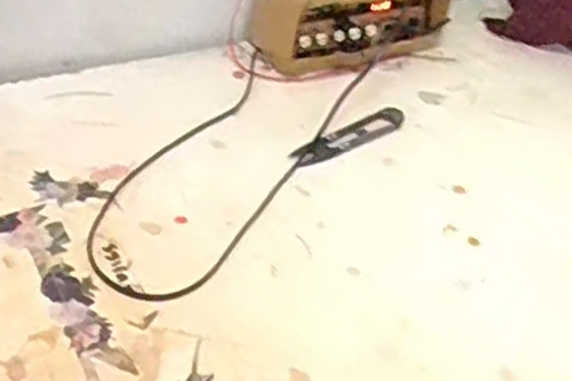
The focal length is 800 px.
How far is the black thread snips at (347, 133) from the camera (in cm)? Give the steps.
Edge pixels: (295, 160), (403, 114)
Real size ≈ 9.7 cm
Size in the image = √((403 − 295)² + (160 − 114)²) = 117 px
Depth = focal length × real size / size in the image = 800 × 9.7 / 117 = 66.3 cm
